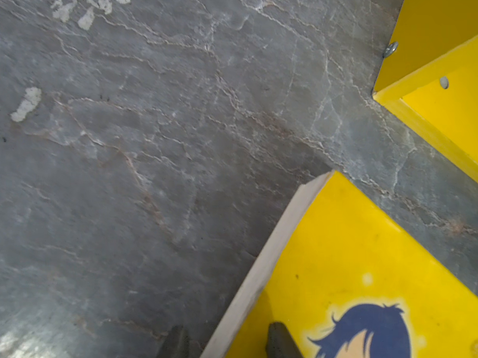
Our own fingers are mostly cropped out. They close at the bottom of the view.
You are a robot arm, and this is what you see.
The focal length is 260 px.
forward gap from the fingertips along the gripper's axis to the yellow cartoon book near (414, 356): 7mm
side offset from the gripper to the yellow cartoon book near (414, 356): 81mm to the right
